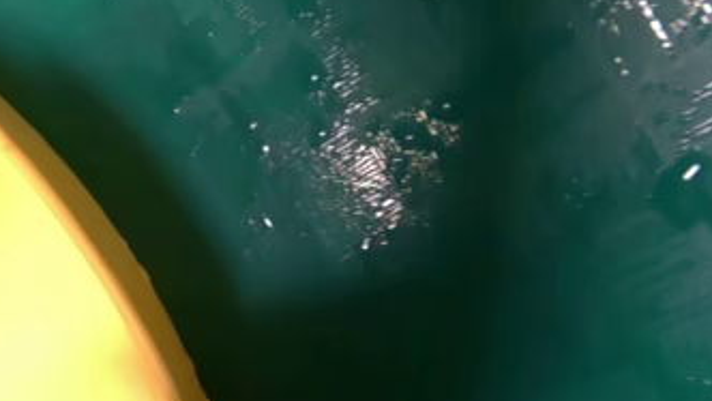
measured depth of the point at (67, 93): 87 millimetres
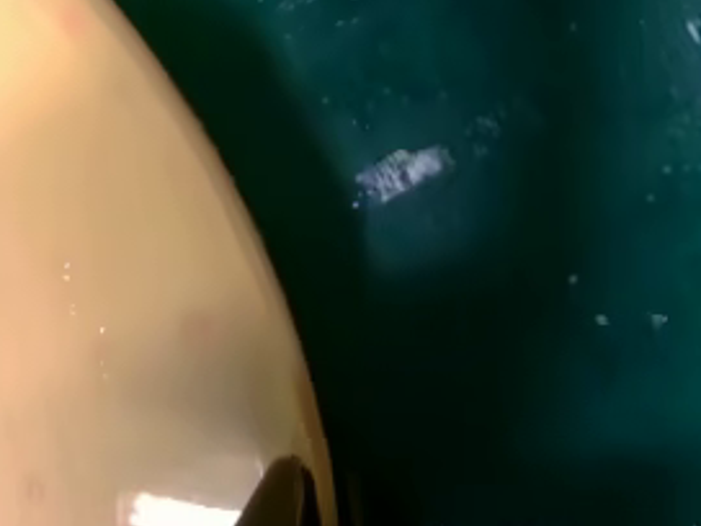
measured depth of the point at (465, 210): 91 millimetres
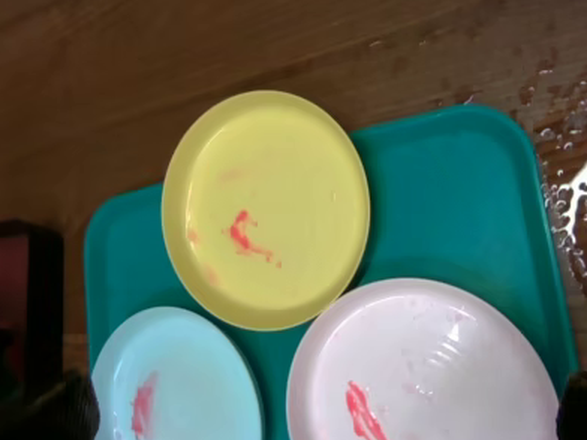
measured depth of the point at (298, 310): 377 millimetres
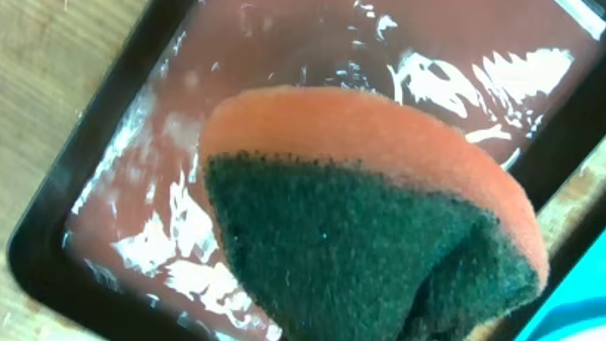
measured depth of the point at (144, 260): 268 millimetres
